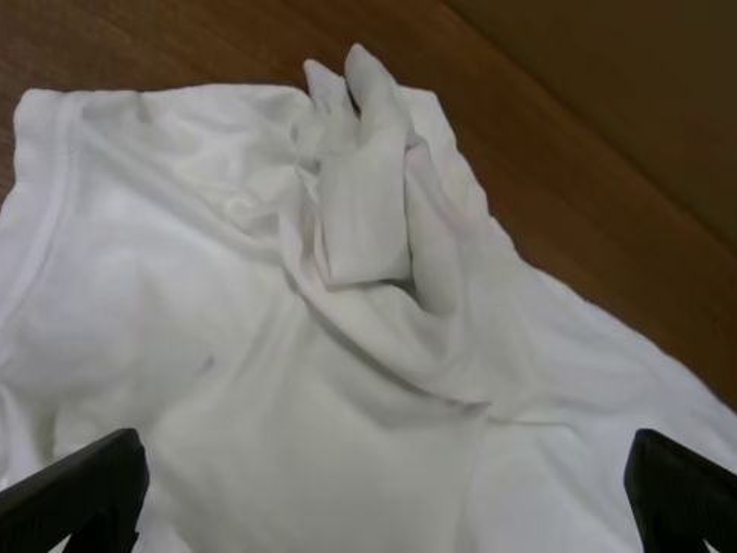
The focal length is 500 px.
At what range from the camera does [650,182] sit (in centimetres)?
42.7

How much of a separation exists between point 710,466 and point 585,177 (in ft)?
1.115

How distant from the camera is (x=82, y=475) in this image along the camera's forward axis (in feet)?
0.256

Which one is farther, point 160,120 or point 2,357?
point 160,120

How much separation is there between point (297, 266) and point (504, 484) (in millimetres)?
155

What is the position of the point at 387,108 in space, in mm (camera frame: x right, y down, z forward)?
(9, -74, 219)

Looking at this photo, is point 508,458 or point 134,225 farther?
point 508,458

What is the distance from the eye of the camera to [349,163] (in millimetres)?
203

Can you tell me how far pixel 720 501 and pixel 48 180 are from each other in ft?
0.688

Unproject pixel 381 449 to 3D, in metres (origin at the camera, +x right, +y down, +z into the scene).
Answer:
(0.006, 0.077, 0.223)

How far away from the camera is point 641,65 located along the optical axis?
0.351 meters

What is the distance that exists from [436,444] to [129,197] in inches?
6.60

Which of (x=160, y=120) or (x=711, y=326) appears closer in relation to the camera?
(x=160, y=120)

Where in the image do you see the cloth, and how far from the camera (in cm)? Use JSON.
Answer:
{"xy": [283, 401], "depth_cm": 20.6}

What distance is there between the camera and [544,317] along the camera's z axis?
0.275 m

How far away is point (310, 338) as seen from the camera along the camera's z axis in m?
0.214

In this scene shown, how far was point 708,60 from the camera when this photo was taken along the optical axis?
1.096ft

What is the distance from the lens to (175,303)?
19.1 centimetres
